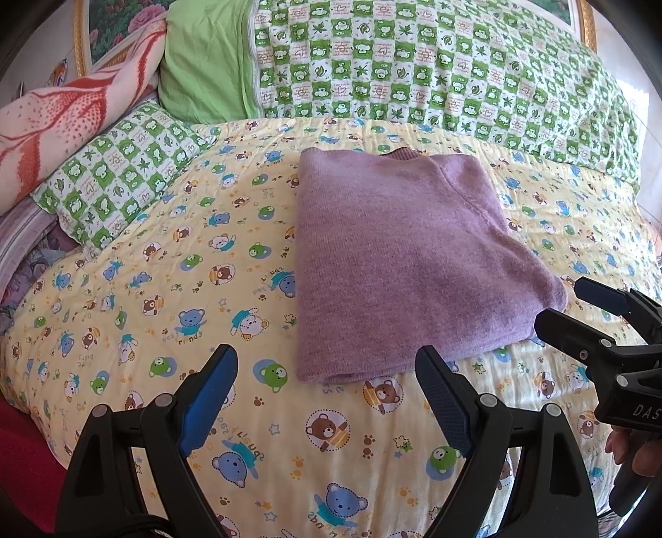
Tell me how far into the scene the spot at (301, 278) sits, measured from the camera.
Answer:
19.4 cm
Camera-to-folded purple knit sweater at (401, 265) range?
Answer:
17.9 cm
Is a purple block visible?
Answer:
no
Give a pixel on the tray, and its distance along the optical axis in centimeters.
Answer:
I can't see the tray here.
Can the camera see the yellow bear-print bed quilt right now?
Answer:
yes
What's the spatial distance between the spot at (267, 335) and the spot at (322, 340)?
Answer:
6.3 cm
